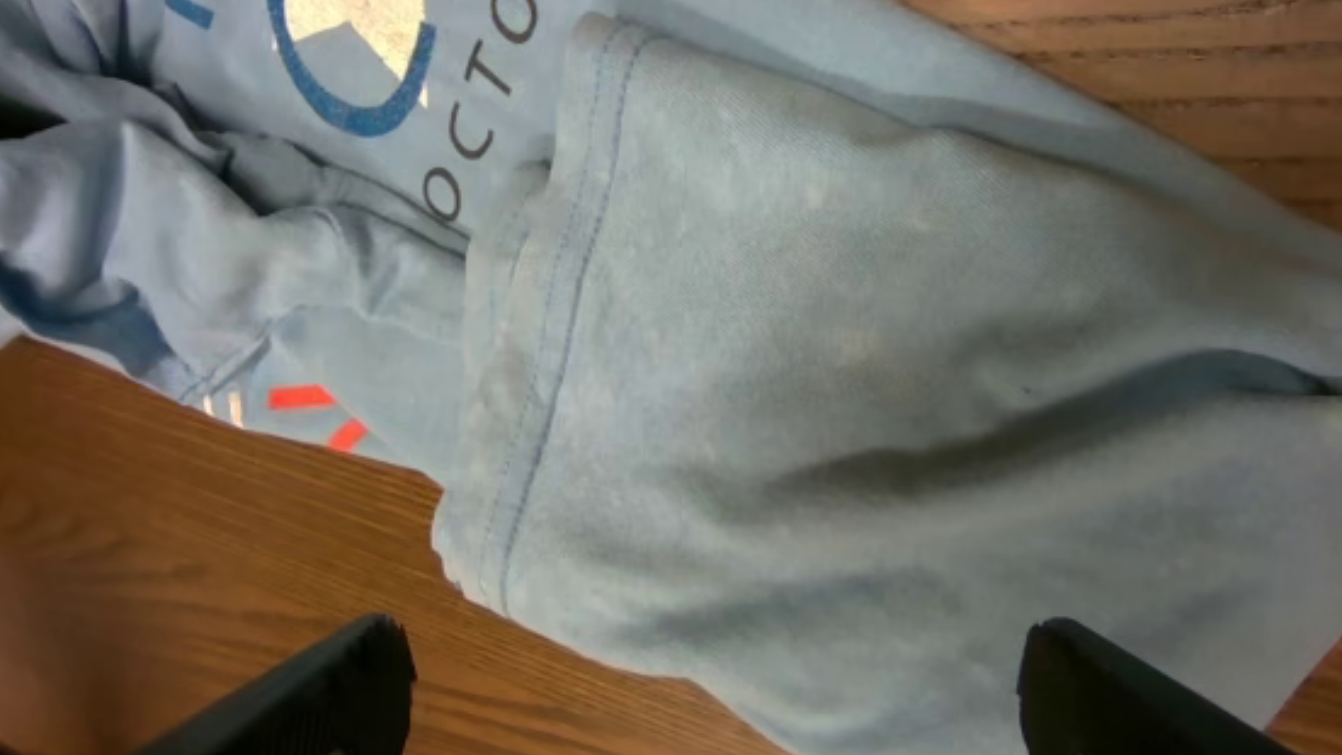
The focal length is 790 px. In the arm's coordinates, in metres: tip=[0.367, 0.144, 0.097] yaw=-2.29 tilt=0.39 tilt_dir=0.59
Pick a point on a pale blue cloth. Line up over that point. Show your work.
Pale blue cloth: pixel (869, 372)
Going straight down, the gripper lands at: (873, 392)
Gap right in the picture: about -0.001 m
Gap up in the picture: about 0.004 m
Picture right, in the arm's axes = (cos(yaw), sin(yaw)) = (cos(-2.29), sin(-2.29)) = (-0.659, -0.752)
Picture up, in the arm's axes = (-sin(yaw), cos(yaw)) = (0.752, -0.659)
Move = gap right * picture right + gap up * picture up = -0.001 * (-0.659, -0.752) + 0.004 * (0.752, -0.659) = (0.004, -0.002) m
New position = tip + move = (0.367, 0.144) + (0.004, -0.002) = (0.371, 0.142) m
Distance to move = sqrt(0.004^2 + (-0.002)^2) = 0.004 m
Lined up already (within 0.02 m)? 0.004 < 0.02, so yes
